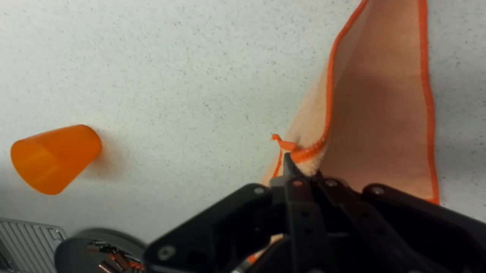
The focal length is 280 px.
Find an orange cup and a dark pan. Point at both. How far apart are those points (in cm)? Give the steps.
Orange cup: pixel (56, 157), depth ≈ 33.2 cm
Dark pan: pixel (95, 250), depth ≈ 50.4 cm
Offset across the image ≈ 18.7 cm
Depth offset = 50.4 - 33.2 = 17.2 cm
Straight-line distance = √(offset across the image² + depth offset²) = √(18.7² + 17.2²) = 25.4 cm
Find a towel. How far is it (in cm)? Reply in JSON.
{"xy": [383, 106], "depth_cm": 27.1}
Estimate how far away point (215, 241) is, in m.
0.094
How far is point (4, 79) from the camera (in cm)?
39.7
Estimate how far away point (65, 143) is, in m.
0.349
